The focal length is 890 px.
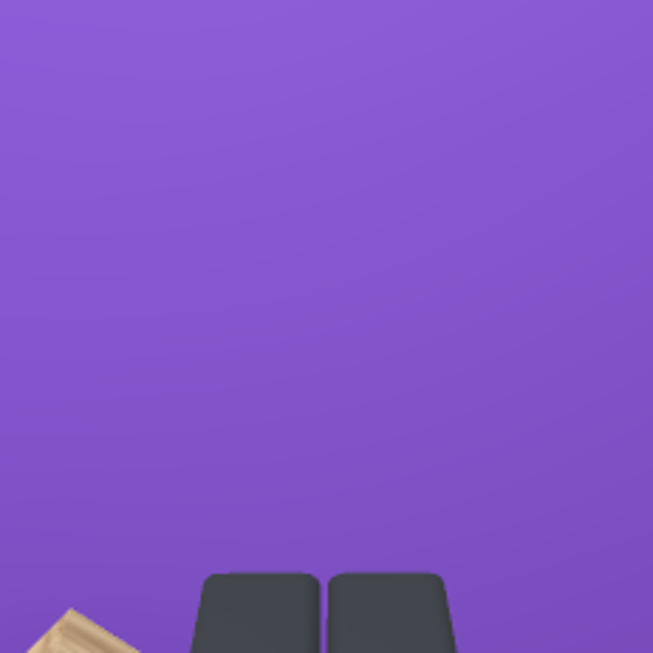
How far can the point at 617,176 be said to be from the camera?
0.15m

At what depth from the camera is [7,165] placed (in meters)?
0.15

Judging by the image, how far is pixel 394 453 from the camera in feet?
0.57

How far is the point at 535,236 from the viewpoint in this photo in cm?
15.8
